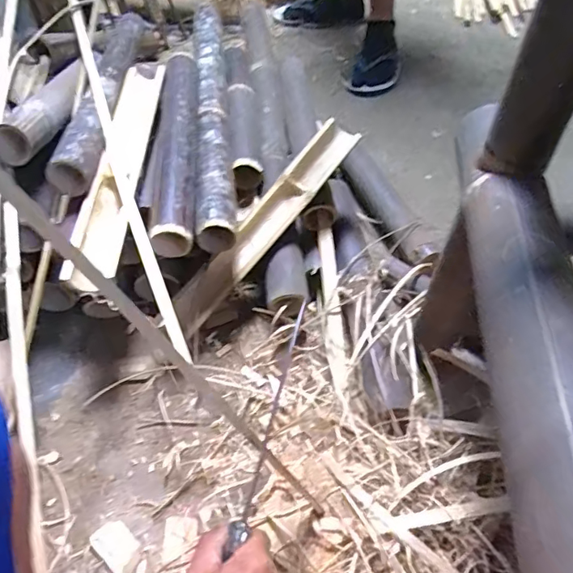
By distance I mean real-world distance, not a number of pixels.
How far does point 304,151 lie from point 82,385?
50.6 centimetres

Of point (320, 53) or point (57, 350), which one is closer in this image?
point (57, 350)

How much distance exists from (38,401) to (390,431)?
507 millimetres

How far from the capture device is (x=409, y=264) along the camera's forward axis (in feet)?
2.74

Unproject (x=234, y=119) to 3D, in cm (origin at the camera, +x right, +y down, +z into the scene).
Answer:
(-9.7, -31.0, 92.3)

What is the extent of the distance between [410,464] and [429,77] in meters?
1.01

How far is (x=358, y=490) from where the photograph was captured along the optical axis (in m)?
0.61

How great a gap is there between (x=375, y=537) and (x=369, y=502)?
0.04 m

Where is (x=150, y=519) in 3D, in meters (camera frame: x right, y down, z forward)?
(-0.174, 0.297, 0.636)

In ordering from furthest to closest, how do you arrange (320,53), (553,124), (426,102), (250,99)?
(320,53)
(426,102)
(250,99)
(553,124)

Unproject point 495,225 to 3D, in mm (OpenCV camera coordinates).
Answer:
(189, -55, 450)

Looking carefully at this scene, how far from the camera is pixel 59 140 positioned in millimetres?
710

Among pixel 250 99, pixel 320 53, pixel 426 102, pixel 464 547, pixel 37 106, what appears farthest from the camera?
pixel 320 53

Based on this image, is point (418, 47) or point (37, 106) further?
point (418, 47)

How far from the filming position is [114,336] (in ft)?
2.62

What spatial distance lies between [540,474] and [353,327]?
45.2 cm

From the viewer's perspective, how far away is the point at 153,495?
653 mm

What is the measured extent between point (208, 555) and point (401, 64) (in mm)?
1217

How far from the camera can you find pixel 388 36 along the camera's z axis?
4.208 ft

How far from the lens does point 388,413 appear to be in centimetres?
66.7

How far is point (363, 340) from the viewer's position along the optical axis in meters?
0.72

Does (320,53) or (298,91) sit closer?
(298,91)

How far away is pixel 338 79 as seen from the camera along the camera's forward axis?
127.7 centimetres
